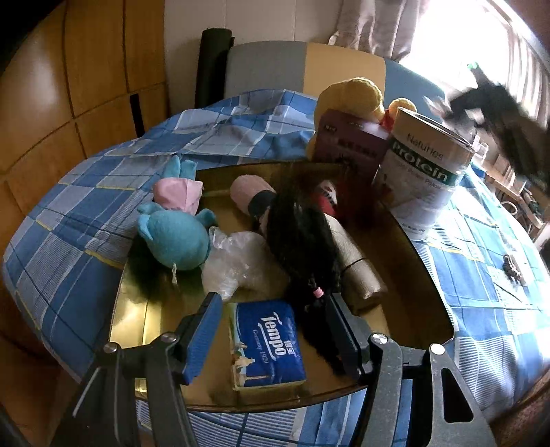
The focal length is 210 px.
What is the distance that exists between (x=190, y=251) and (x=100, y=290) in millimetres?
144

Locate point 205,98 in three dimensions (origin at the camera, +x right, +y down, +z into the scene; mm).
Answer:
(-351, -739, 884)

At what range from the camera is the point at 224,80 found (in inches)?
32.08

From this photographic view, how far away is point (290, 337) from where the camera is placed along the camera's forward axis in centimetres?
14.7

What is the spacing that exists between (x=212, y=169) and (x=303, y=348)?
250 millimetres

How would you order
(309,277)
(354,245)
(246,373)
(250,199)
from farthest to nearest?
(250,199), (354,245), (309,277), (246,373)

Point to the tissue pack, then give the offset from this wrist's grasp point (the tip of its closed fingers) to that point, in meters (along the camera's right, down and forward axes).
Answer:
(266, 344), offset (-0.004, 0.042, 0.012)

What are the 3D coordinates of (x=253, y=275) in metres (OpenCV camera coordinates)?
(-0.017, 0.030, 0.177)

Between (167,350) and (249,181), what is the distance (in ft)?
0.75

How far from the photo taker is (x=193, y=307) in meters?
0.19

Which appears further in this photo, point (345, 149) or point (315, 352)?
point (345, 149)

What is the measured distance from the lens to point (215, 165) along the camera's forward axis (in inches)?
14.92

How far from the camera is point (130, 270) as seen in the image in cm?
16.7

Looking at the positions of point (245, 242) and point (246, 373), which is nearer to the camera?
point (246, 373)

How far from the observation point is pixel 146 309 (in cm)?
18.3

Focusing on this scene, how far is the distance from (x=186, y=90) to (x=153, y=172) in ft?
3.55

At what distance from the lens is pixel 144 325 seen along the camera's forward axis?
169 millimetres

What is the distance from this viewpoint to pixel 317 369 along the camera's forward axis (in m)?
0.15
